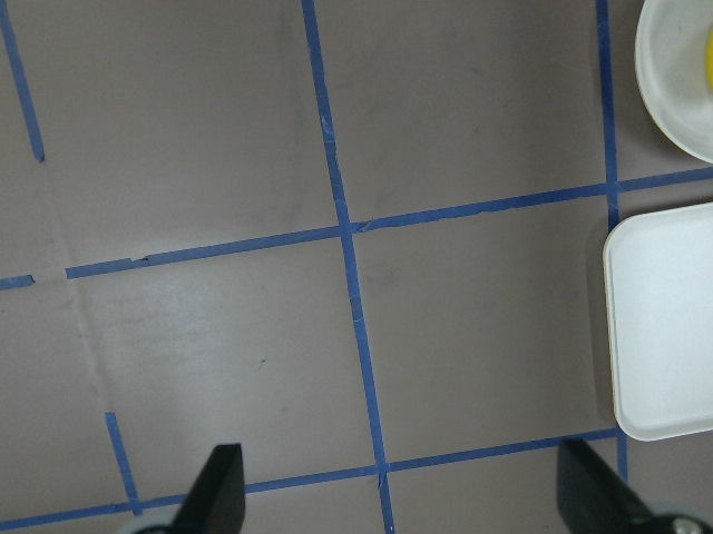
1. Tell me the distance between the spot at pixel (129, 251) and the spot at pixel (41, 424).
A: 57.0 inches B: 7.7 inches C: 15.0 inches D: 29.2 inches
B
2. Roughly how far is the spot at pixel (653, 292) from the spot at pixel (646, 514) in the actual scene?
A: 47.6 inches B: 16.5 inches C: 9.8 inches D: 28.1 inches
B
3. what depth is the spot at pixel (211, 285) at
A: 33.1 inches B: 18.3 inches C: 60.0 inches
B
